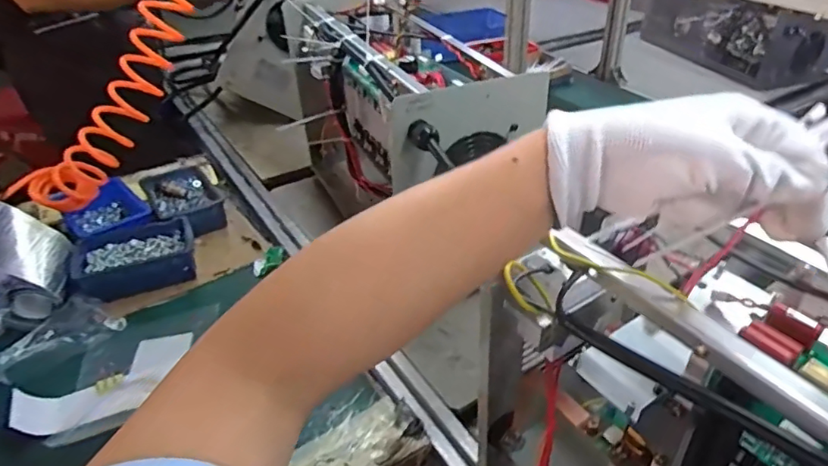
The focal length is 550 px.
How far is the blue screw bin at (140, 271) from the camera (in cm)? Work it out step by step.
Edges: (67, 278), (194, 246)
Physical span ≈ 18.4 cm
Span in pixels = √((194 - 67)² + (278 - 246)²) = 131 px
Distance = focal length · physical span / span in pixels = 550 · 18.4 / 131 = 77.3 cm
